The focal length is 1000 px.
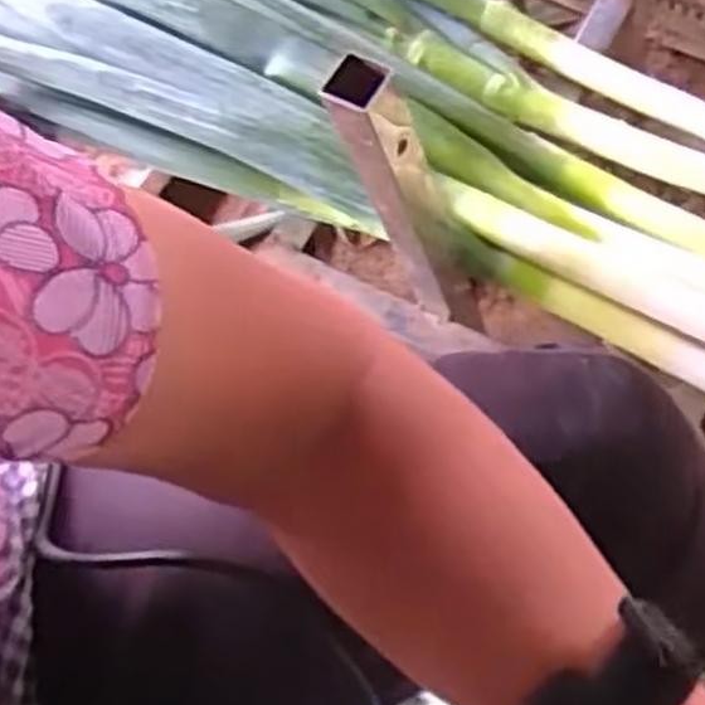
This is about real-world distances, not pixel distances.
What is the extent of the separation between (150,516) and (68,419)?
16.0 cm

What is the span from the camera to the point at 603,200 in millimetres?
605

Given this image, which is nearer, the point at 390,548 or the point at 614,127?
the point at 390,548

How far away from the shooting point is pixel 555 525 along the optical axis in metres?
0.303

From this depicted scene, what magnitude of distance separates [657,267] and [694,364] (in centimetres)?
6.1

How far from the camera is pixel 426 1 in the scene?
0.676 m

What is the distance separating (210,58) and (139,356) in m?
0.428

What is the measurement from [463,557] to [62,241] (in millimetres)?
140

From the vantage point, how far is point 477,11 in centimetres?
66.4

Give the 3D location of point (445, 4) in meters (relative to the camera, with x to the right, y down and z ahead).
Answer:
(0.063, -0.241, 0.671)

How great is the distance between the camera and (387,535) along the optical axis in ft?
0.994

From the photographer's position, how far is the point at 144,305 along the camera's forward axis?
26.2 cm

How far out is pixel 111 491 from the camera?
0.418 m

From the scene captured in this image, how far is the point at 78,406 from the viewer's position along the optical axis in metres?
0.257

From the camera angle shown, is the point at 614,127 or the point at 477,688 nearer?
the point at 477,688

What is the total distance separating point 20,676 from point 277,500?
0.480 feet

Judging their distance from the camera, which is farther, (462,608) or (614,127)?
(614,127)

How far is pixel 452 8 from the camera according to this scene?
67.0cm

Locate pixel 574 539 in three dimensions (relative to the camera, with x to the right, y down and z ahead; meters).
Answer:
(0.067, 0.056, 0.302)

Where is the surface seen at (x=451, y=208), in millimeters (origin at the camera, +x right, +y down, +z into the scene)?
(60, -88, 600)

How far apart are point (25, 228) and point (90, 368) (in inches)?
1.44
